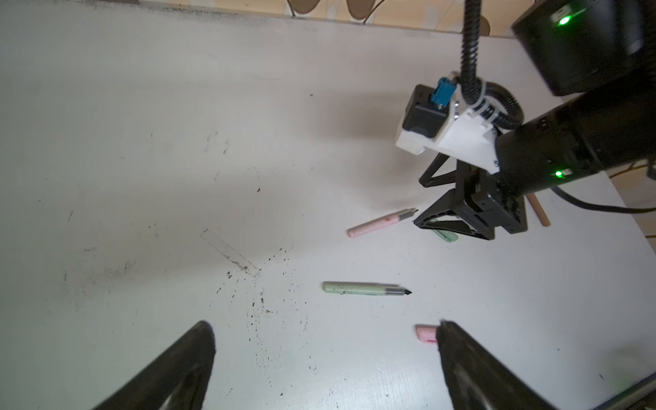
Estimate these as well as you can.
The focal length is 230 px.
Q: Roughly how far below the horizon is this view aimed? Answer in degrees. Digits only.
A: 66
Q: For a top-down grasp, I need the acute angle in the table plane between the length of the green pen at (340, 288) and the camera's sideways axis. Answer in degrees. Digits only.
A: 1
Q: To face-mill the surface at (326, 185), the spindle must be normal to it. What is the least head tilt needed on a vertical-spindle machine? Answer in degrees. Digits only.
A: 0
